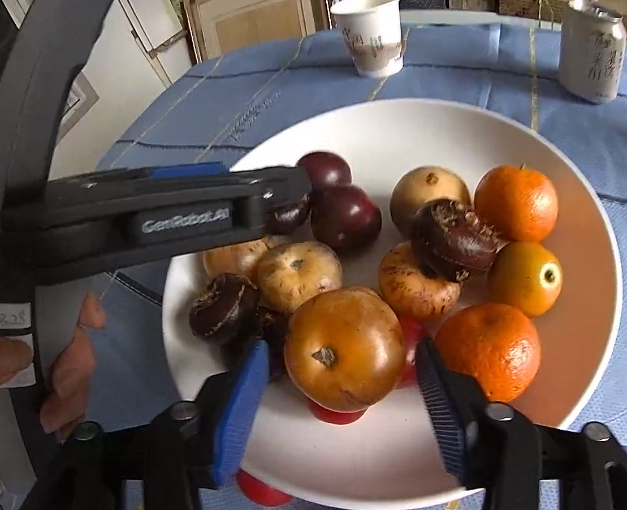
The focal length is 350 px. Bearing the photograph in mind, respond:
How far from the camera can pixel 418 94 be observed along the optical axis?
298 millimetres

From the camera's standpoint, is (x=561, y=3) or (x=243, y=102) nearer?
(x=243, y=102)

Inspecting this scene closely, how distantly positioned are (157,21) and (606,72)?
5.041 ft

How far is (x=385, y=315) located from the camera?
0.108 m

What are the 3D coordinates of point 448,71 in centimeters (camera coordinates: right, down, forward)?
(13.7, -19.3, 30.9)

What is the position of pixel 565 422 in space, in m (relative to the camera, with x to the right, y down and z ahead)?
(0.094, 0.064, 0.095)

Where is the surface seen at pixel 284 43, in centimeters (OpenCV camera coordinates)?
(-5.0, -32.1, 46.3)

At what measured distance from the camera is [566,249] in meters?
0.149

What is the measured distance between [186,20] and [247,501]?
5.459ft

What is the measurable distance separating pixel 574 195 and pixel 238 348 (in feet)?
0.656

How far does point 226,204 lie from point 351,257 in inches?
4.31

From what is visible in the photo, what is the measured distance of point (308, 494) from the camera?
0.113 metres

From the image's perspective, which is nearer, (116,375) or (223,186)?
(223,186)

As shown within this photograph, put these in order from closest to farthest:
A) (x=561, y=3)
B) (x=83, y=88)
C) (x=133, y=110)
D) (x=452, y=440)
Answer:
(x=452, y=440), (x=561, y=3), (x=83, y=88), (x=133, y=110)

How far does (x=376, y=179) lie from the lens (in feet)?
0.769

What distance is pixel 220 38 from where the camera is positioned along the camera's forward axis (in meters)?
1.178

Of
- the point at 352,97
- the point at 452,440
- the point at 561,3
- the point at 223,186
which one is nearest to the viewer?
the point at 452,440

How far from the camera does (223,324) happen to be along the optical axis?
15.8cm

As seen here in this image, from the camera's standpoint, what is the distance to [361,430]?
0.482 feet

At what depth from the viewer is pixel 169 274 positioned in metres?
0.205

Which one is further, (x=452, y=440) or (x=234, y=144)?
(x=234, y=144)

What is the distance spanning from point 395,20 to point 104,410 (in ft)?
1.414

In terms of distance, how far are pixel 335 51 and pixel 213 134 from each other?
19.3 centimetres
